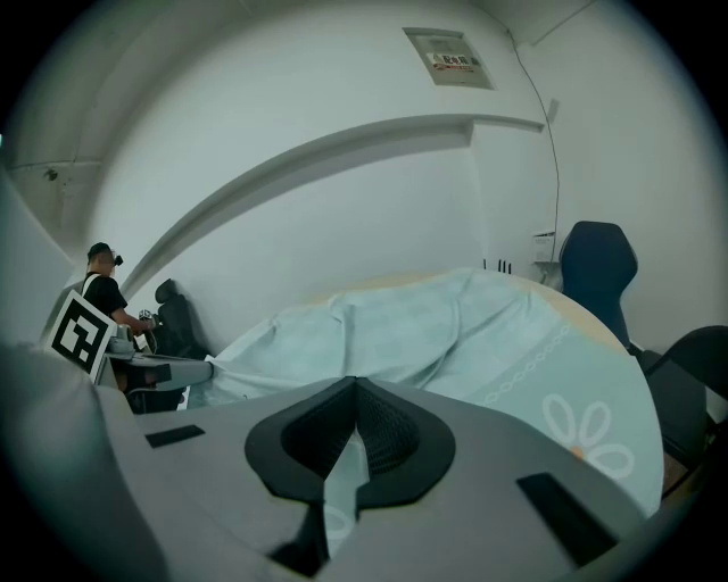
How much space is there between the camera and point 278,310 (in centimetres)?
114.1

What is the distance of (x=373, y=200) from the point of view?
90.0 centimetres

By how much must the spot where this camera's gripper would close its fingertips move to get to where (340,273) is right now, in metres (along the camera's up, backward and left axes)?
(0.166, -0.944, 0.126)

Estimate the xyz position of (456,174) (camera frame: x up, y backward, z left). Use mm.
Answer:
(699, -832, -562)

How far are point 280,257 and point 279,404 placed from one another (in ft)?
3.56

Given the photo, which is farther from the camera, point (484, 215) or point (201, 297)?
point (201, 297)

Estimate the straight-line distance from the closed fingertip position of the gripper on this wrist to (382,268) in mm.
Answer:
964

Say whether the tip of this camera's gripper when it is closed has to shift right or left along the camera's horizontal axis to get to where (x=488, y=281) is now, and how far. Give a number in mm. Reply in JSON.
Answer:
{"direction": "right", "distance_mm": 362}

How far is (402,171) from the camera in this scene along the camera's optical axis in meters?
0.84

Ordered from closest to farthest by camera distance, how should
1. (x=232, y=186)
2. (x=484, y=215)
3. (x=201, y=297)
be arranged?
(x=232, y=186) < (x=484, y=215) < (x=201, y=297)

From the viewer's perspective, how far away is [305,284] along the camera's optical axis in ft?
3.53

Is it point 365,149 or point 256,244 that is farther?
point 256,244

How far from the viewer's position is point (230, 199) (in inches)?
33.95

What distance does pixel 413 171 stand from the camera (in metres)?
0.84

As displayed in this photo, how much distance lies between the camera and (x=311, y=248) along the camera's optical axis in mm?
995

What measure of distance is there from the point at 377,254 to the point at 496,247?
794mm

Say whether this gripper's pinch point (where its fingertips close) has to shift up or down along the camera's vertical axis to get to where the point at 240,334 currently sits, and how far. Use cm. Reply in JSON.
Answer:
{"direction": "down", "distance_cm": 30.3}

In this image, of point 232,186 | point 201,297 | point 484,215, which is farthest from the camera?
point 201,297

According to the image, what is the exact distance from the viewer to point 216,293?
1.10 meters

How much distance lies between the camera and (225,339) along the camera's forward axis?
1.25 metres

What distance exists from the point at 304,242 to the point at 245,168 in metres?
0.53

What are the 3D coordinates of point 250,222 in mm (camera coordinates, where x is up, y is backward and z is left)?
(436, -926, 697)

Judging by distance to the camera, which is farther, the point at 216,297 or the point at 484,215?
the point at 216,297

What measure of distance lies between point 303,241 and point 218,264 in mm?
679

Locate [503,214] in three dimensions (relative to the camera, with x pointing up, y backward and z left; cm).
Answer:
(47.7, -83.0, -86.7)

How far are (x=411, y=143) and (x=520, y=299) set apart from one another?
0.98 m

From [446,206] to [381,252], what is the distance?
48.7 cm
